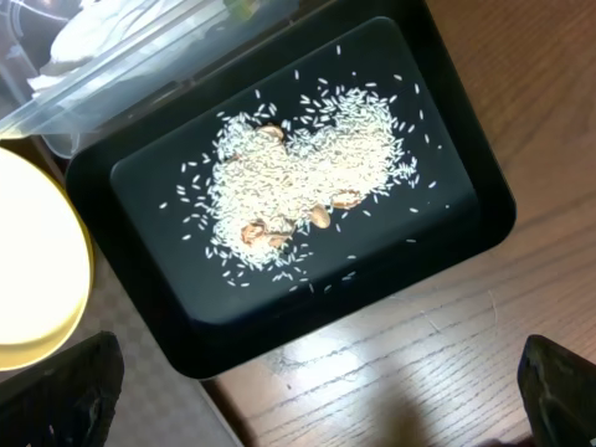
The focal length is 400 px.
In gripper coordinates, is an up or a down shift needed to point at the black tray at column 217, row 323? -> down
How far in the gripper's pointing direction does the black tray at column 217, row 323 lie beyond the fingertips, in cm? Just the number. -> 19.6
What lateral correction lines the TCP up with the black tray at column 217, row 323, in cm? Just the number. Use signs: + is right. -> -8.2
